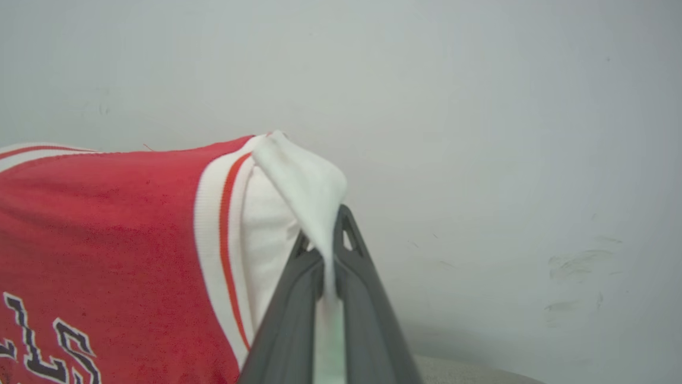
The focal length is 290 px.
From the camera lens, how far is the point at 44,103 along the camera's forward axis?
0.407 metres

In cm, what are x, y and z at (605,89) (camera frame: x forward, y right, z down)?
(33.2, 30.2, -11.7)

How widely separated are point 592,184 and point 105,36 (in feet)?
2.190

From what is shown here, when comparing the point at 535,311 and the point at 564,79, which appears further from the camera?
the point at 535,311

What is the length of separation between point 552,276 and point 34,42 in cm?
84.3

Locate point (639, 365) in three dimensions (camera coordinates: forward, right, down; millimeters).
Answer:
(545, 582, 337)

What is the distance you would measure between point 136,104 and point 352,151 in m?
0.316

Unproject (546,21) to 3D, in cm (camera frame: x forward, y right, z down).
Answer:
(30.7, 21.7, -18.0)

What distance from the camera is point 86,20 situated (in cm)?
34.2

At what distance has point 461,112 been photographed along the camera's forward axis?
362 mm

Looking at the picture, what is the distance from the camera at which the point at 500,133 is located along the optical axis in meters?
0.369

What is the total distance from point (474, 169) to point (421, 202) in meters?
0.082

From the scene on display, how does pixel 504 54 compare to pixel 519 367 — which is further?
pixel 519 367

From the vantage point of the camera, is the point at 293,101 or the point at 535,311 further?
the point at 535,311

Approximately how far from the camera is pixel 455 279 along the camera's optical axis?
0.489 m

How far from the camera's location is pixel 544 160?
380 millimetres

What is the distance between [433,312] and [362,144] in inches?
13.70

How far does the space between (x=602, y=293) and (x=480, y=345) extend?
22.3 centimetres

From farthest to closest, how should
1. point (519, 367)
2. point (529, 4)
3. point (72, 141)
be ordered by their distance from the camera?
point (519, 367), point (72, 141), point (529, 4)

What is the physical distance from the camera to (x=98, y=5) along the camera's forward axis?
0.332 meters

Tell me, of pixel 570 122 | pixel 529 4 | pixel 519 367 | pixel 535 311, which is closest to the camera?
pixel 529 4

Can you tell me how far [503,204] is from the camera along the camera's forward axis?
1.359 ft

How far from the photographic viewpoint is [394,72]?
348 mm
